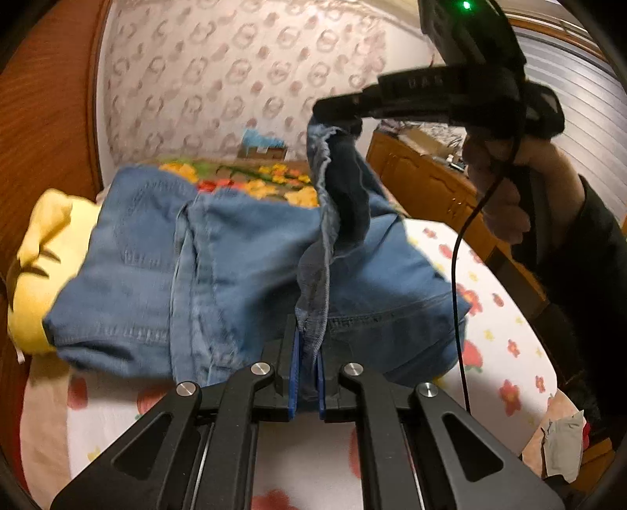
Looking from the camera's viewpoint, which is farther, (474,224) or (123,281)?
(474,224)

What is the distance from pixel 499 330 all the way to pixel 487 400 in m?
0.14

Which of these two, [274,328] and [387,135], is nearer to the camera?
[274,328]

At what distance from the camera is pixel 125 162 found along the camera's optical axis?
136.9cm

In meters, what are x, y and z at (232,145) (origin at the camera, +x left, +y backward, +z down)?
(0.560, -1.626, -0.891)

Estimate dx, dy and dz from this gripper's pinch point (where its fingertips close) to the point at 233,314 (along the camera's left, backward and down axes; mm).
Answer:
(53, -37, 2)

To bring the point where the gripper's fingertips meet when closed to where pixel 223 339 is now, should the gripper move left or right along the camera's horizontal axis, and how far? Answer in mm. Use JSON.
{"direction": "left", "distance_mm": 55}

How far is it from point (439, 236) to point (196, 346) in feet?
1.51

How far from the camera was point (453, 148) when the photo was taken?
1.42 metres

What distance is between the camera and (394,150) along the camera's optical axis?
167.6 cm

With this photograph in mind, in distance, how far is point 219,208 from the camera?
216mm

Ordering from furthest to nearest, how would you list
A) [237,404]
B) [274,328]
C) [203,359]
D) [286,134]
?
[286,134]
[274,328]
[203,359]
[237,404]

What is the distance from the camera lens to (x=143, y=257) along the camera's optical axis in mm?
180

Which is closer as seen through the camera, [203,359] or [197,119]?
[203,359]

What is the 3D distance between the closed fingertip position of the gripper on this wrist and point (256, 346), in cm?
4.3

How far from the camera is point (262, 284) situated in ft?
0.62

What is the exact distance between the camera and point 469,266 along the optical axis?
1.251 feet

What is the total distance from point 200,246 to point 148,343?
0.10 m

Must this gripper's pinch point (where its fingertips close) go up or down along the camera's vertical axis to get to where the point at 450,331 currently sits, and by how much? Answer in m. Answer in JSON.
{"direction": "down", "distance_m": 0.031}

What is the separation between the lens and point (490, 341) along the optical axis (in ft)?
0.82

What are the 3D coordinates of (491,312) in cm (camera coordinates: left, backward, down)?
(-29.2, -29.6, 7.7)

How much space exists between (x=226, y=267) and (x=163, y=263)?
0.195 feet

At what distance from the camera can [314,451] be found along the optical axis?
0.14m

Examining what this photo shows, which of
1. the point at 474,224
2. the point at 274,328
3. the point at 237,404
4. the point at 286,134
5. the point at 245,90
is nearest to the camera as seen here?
the point at 237,404

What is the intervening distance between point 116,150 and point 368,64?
6.818 feet

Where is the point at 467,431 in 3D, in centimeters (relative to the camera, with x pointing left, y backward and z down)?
(-4.7, -4.6, 4.9)

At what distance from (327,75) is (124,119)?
155.9 centimetres
